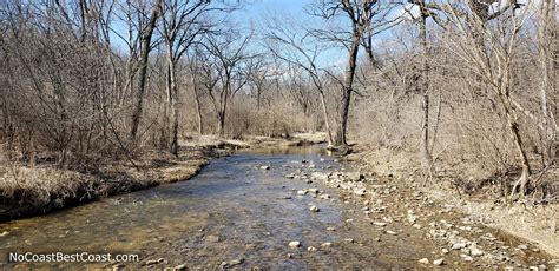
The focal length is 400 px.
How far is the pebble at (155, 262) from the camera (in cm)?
606.6
